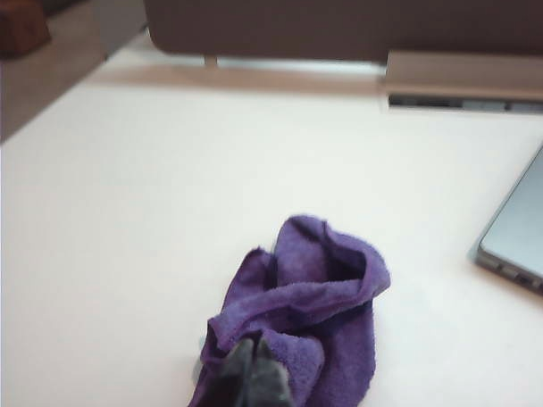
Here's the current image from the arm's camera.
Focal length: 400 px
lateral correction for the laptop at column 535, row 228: right
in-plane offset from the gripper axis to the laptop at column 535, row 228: right 23 centimeters; down 14 centimeters
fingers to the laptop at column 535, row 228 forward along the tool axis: 26 centimeters
